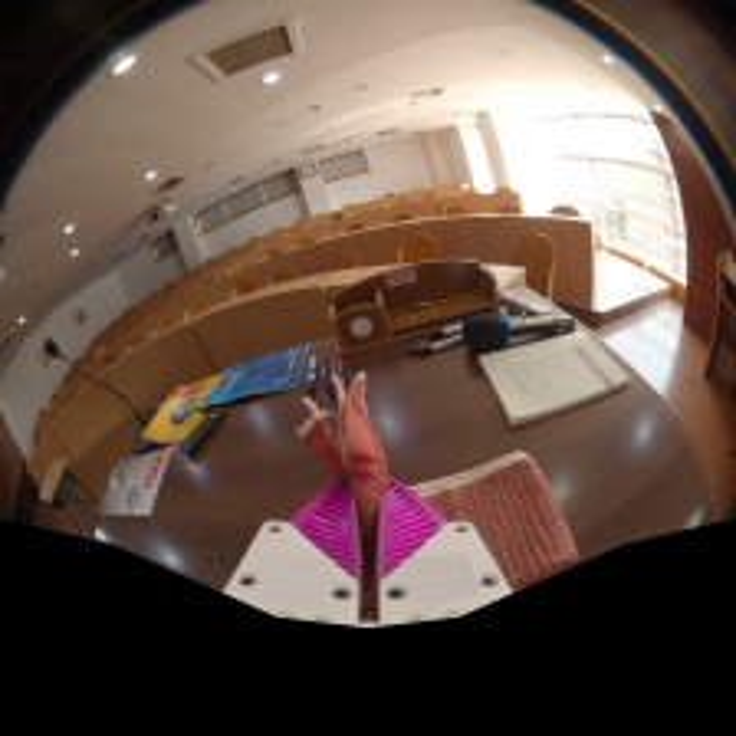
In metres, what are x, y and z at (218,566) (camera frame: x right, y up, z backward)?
(-0.216, -0.289, -0.292)

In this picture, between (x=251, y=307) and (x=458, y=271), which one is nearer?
(x=458, y=271)

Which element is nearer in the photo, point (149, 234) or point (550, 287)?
point (550, 287)

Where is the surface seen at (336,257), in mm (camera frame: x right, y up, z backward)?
(-303, 1046, -2616)

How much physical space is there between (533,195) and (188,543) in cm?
575.5

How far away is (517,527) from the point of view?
0.733 feet

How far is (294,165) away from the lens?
16.355 feet

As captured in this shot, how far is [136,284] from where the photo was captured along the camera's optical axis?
5532 mm

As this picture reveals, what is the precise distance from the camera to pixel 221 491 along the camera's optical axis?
42.0 cm

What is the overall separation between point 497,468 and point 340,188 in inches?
269.10

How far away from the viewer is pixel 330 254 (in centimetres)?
312.0

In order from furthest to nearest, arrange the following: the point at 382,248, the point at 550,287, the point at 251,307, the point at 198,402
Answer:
the point at 382,248, the point at 251,307, the point at 550,287, the point at 198,402

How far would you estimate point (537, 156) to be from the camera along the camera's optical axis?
316.0cm

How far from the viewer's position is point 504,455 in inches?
13.56

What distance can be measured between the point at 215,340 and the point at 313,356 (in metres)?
2.340

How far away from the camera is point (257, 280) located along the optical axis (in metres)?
3.436

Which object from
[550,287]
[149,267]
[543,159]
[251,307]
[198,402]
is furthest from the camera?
[149,267]

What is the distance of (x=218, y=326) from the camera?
2.496 meters

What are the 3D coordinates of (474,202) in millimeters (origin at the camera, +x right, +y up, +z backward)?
(1384, 2145, -3109)

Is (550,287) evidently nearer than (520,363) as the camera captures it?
No

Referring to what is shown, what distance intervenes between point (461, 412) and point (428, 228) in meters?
2.559

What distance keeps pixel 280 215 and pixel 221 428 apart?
674.8 cm

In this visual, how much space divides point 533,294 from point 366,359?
0.506m
